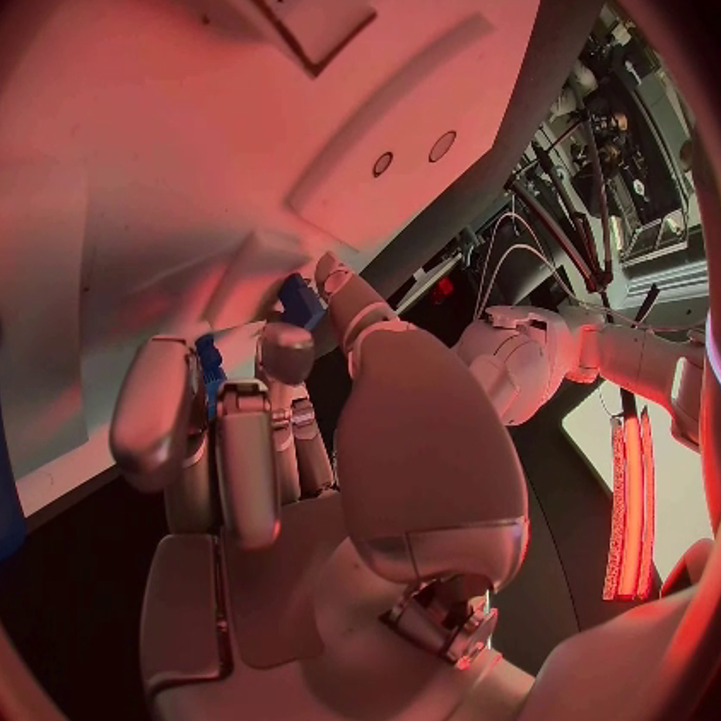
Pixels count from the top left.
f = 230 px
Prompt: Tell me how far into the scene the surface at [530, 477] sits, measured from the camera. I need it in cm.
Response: Depth: 164.6 cm.

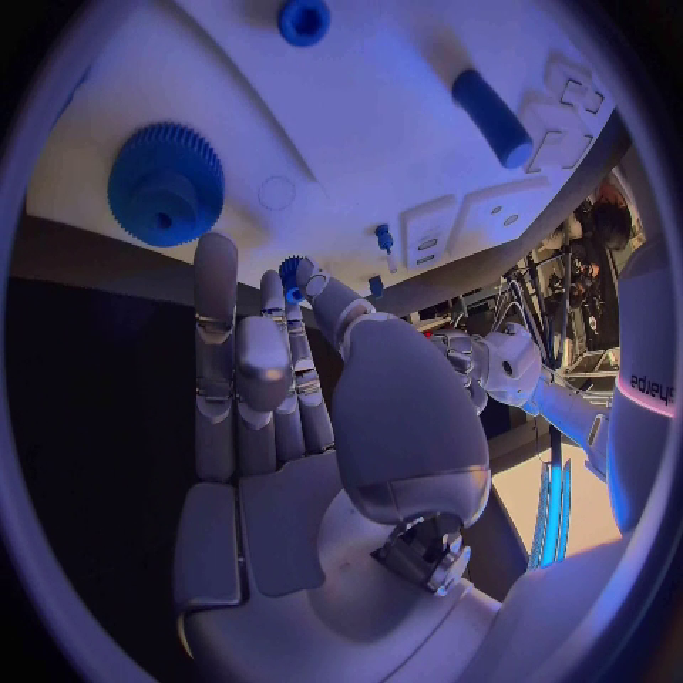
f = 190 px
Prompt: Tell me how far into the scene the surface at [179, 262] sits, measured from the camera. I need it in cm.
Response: Depth: 12.3 cm.

